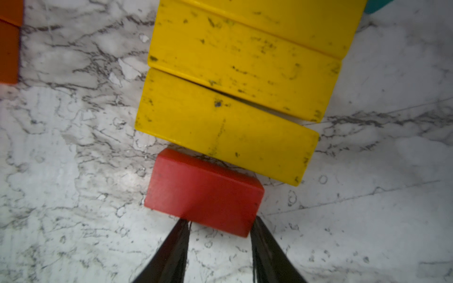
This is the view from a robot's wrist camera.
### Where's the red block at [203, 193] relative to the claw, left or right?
My answer: left.

